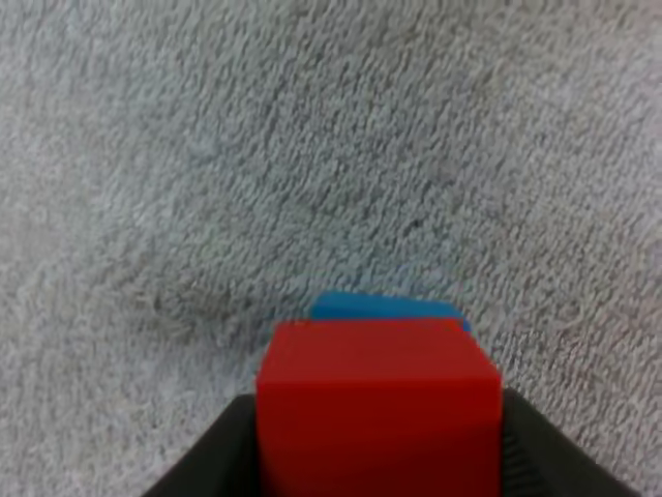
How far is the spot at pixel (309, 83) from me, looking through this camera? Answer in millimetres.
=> I'd estimate 194 mm.
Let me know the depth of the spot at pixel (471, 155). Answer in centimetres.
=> 19.3 cm or so.
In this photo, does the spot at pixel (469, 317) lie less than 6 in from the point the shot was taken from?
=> No
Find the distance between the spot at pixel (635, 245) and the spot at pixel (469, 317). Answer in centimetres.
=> Roughly 5.4 cm.
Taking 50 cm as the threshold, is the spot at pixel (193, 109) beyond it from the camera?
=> No
